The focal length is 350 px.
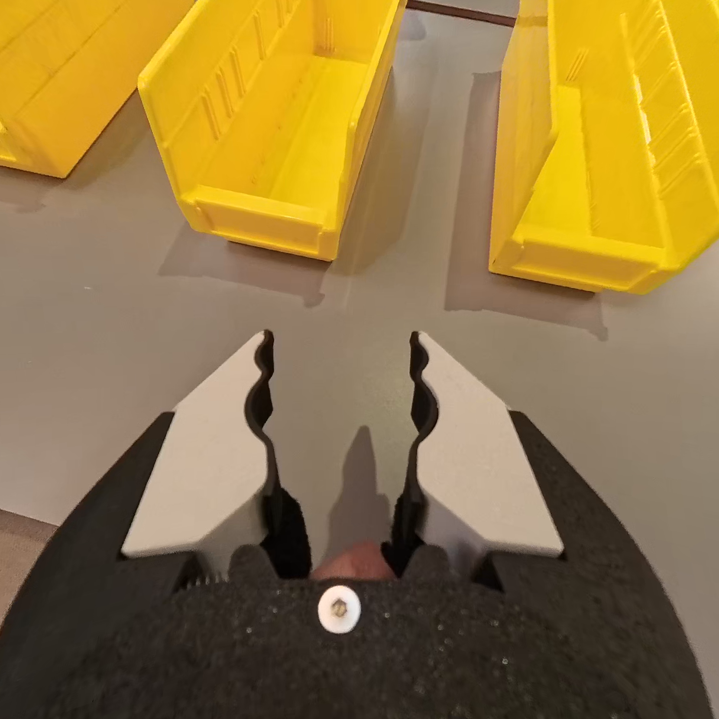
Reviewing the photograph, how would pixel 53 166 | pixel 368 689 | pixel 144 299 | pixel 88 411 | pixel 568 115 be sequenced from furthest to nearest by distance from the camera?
pixel 568 115, pixel 53 166, pixel 144 299, pixel 88 411, pixel 368 689

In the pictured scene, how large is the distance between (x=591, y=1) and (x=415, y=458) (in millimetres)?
452

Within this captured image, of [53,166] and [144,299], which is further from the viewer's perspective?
[53,166]

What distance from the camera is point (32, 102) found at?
0.227 metres

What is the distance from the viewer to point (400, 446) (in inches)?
7.94

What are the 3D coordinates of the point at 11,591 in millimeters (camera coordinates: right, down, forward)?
(-187, 125, 176)

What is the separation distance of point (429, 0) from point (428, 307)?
0.423 metres

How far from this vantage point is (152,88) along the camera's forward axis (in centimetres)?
16.5

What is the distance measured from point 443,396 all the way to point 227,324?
0.173 meters

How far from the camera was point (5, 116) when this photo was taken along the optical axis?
0.213 meters

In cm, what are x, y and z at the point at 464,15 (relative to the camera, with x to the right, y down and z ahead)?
(11.9, -38.8, 41.3)

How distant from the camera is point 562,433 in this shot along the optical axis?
0.212 meters

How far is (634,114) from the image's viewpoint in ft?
0.884

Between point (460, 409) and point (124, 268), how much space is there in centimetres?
25.2

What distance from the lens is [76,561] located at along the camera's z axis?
2.21 inches

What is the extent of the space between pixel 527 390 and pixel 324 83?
0.337m

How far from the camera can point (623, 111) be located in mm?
283

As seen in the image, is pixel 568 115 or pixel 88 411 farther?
pixel 568 115

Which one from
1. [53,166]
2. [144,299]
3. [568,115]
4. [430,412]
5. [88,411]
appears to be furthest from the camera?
[568,115]

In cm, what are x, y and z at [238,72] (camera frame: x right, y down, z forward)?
(-7.9, -18.6, 23.0)

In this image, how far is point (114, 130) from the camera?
296 mm

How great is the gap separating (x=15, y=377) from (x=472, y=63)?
0.482m
